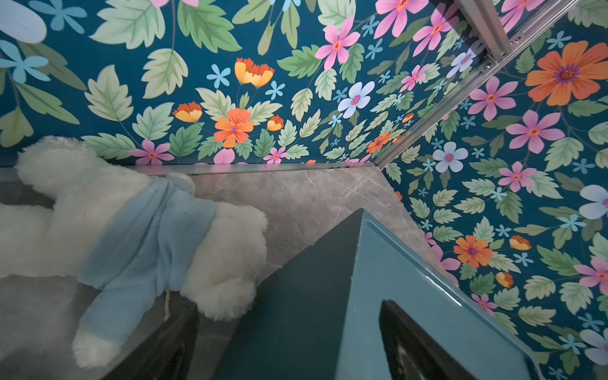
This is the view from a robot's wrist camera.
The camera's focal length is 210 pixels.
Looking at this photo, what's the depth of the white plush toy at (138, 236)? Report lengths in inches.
8.1 inches.
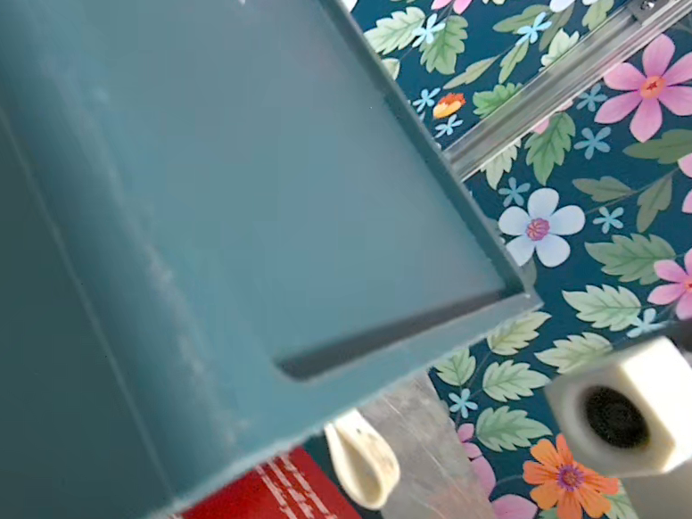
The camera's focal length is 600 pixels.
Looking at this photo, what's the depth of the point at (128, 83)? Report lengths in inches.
3.5 inches.
